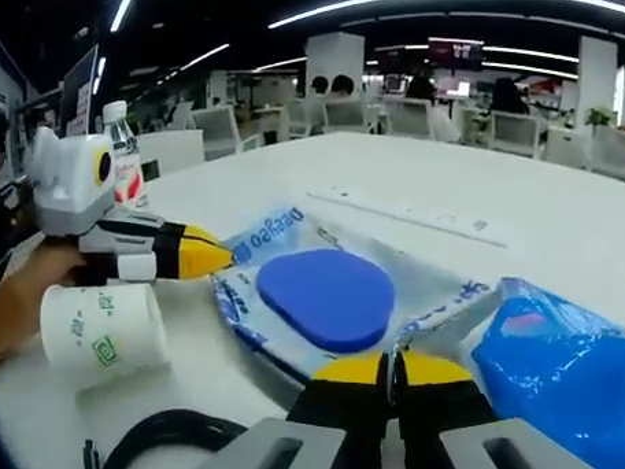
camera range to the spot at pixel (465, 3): 312 cm.
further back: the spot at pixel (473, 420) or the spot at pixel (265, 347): The spot at pixel (265, 347).
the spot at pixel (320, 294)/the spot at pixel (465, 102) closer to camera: The spot at pixel (320, 294).
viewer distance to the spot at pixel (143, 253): 19 cm.
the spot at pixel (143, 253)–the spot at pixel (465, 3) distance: 533 cm.
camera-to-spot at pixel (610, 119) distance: 166 cm.
